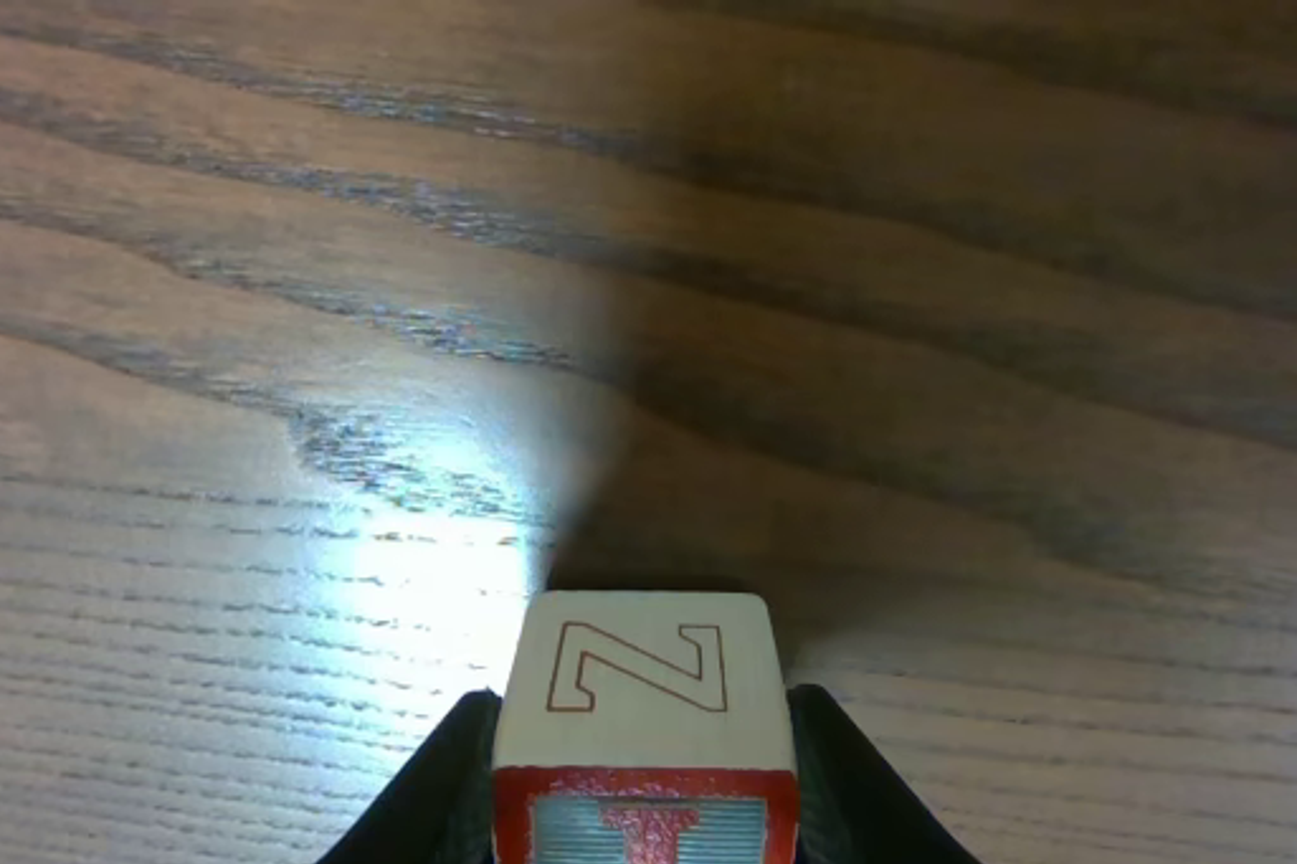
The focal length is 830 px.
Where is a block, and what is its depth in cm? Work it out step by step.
Pixel: (642, 748)
Opposite edges: (495, 752), (791, 752)
Size in pixels = 791 − 495 = 296 px
Actual size ≈ 2.8 cm
Distance = focal length × actual size / size in pixels = 830 × 2.8 / 296 = 7.9 cm
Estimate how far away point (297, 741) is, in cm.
11.9
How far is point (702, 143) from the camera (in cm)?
9.0
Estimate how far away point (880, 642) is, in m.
0.107
